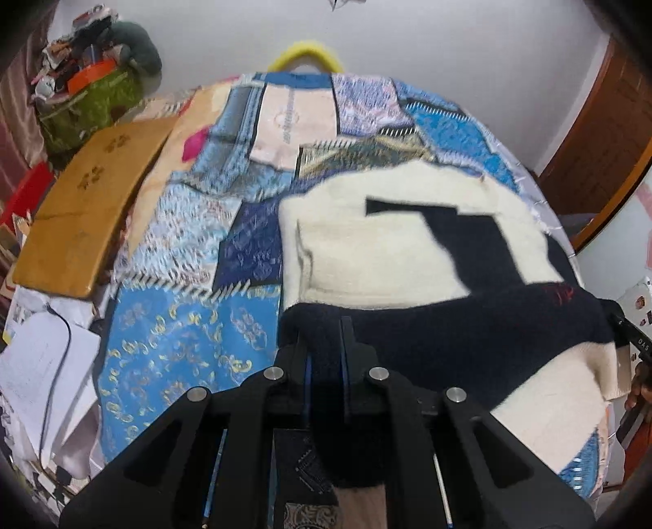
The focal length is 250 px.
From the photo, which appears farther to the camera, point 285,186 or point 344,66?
point 344,66

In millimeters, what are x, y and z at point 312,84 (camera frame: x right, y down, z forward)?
(-38, -472, 539)

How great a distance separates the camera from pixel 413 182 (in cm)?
26.5

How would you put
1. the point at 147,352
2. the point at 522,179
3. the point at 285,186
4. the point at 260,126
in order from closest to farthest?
the point at 147,352, the point at 285,186, the point at 260,126, the point at 522,179

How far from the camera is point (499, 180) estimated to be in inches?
17.21

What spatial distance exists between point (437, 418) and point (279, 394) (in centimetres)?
5.0

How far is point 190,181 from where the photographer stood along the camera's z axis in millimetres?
291

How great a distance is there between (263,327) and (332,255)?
0.079m

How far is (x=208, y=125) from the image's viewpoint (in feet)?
1.307

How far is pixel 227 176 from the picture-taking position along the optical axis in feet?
1.091

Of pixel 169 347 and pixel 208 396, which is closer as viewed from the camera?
pixel 208 396

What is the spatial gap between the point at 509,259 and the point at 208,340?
29.7 cm

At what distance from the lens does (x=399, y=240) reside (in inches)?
7.83

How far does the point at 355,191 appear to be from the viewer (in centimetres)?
24.5

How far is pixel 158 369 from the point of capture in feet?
0.571

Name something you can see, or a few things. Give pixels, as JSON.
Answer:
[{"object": "bed", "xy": [546, 220]}, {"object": "tan board", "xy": [86, 216]}]

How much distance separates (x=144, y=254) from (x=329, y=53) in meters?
1.382

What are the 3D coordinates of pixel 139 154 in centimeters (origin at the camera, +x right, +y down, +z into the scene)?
(-40.9, -23.7, 39.5)
